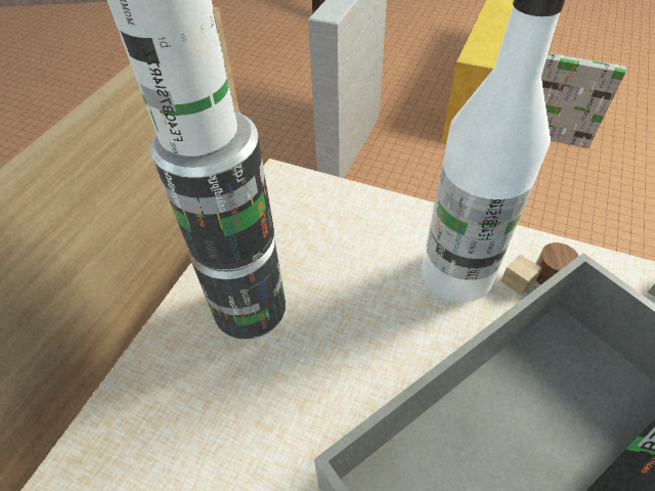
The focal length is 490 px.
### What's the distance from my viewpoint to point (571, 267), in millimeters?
434 millimeters

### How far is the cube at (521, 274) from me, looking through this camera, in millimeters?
491 millimeters

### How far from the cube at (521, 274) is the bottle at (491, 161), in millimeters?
176 millimeters

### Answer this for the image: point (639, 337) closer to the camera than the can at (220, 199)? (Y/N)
N

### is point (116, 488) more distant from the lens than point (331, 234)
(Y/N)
N

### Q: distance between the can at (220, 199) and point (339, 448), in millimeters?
191 millimeters

